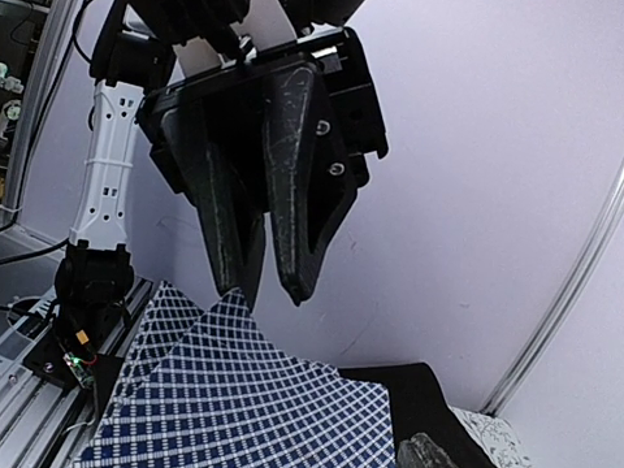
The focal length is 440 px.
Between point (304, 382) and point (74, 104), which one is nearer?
point (304, 382)

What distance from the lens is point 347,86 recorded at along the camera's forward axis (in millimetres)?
176

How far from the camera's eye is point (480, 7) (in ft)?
2.018

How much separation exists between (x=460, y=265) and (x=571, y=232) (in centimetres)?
23.6

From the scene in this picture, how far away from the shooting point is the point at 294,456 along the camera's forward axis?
0.088 m

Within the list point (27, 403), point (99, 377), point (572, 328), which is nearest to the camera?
point (27, 403)

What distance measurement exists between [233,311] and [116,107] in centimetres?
40.8

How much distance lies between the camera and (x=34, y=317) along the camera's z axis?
0.511 metres

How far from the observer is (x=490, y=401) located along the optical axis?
84.4 cm

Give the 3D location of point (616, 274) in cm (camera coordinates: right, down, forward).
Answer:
(55.6, 7.4, 67.5)

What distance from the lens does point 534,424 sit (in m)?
0.722

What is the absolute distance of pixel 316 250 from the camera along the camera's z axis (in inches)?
6.02

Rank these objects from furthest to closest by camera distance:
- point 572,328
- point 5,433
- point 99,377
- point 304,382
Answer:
point 572,328 → point 99,377 → point 5,433 → point 304,382

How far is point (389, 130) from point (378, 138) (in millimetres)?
511

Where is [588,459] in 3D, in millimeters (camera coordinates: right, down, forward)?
(460, 365, 567)

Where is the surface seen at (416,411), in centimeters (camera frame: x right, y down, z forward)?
(18.1, 29.9, 69.8)

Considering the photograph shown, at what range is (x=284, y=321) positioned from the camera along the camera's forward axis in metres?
0.770

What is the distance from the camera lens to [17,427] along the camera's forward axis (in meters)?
0.352

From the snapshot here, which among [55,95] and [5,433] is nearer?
[5,433]

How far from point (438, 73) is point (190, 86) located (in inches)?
22.75

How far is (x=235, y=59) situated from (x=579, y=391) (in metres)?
0.785

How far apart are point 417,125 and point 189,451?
0.662 m

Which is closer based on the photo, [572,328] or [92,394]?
[92,394]
